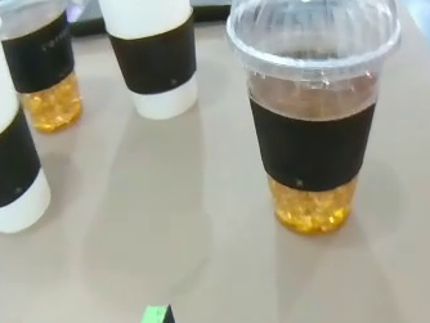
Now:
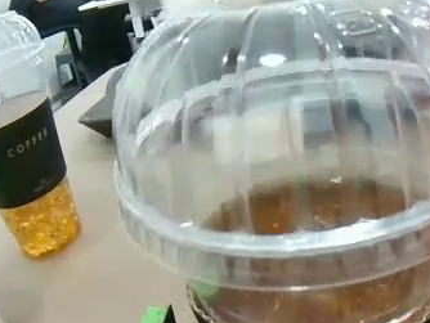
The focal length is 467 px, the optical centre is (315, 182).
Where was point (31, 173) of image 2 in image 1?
[53, 64]
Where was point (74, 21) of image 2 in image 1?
out of view
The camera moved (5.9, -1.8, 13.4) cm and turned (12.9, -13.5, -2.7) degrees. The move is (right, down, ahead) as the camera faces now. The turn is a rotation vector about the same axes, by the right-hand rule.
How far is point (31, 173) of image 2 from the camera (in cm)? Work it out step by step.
In image 1: (53, 64)
Lens distortion: too large to triangulate
Estimated depth: about 27.6 cm
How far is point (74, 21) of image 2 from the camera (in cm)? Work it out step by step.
In image 1: out of view, so can't triangulate
Estimated depth: about 233.5 cm
